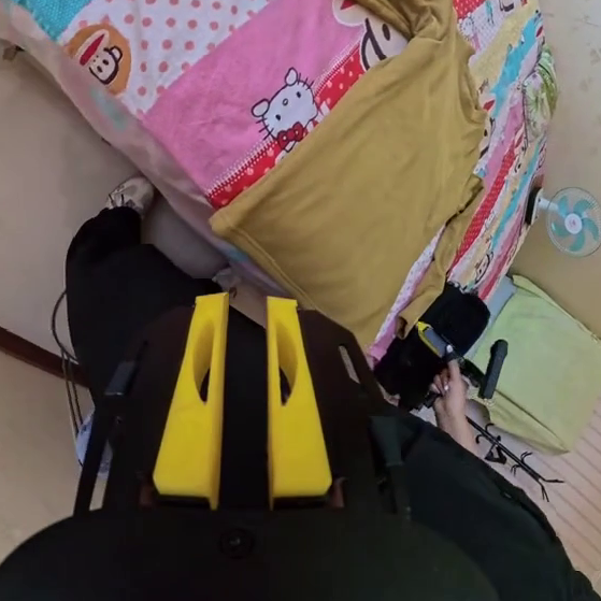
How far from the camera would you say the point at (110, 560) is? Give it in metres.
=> Approximately 0.035 metres.
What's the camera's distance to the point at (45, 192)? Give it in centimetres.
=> Approximately 55.7 centimetres.
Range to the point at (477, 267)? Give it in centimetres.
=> Approximately 106.2 centimetres.
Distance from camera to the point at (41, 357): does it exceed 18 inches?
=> Yes.
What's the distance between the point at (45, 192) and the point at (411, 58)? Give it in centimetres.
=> Approximately 83.2 centimetres.
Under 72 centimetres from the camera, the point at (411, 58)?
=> Yes.
